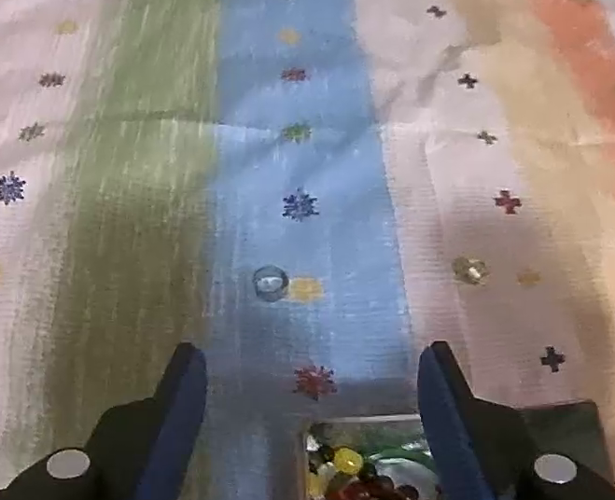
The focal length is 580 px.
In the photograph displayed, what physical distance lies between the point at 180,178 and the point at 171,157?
0.060ft

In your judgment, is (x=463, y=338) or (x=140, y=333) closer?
(x=140, y=333)

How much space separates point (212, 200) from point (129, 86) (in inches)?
4.78

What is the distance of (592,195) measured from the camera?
1.255 feet

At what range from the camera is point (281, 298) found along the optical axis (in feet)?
1.04

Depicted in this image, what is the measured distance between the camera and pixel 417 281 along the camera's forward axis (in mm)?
333

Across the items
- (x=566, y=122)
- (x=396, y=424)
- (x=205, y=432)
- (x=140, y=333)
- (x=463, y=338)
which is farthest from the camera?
(x=566, y=122)

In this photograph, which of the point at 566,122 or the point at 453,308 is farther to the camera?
the point at 566,122

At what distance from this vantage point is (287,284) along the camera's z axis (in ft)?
1.06

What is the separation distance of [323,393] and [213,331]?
0.07m

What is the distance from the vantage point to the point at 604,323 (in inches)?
12.93

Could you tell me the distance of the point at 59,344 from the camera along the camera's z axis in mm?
280

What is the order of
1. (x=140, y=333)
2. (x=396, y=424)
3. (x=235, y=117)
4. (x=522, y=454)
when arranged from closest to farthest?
(x=522, y=454) → (x=396, y=424) → (x=140, y=333) → (x=235, y=117)

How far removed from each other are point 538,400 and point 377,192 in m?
0.16

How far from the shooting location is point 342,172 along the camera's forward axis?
0.37 metres

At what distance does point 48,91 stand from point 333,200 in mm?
224

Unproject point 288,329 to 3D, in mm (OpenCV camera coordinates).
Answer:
(-10, 43, 309)

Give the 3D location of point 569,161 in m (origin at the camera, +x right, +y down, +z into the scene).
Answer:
(0.198, -0.065, 0.397)

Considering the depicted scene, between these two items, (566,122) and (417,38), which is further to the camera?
(417,38)

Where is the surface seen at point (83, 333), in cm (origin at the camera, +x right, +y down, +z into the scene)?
(-11.8, 4.5, 28.6)

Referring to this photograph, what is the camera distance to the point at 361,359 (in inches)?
12.00

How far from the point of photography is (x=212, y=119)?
15.00 inches

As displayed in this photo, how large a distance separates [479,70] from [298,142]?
0.568ft
